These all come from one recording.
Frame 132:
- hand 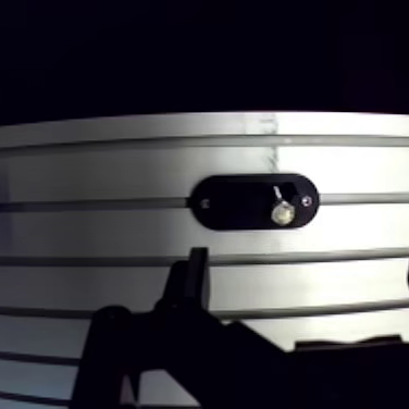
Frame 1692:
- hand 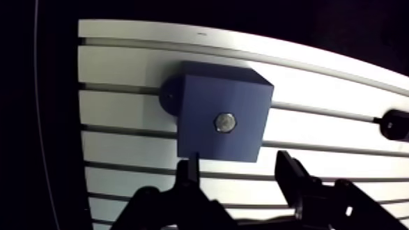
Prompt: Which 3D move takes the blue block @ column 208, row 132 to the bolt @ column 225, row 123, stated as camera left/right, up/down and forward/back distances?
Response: Right by 14 millimetres; up by 8 millimetres; back by 4 millimetres

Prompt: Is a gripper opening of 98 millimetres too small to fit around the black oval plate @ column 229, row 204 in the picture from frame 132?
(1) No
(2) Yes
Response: (1) No

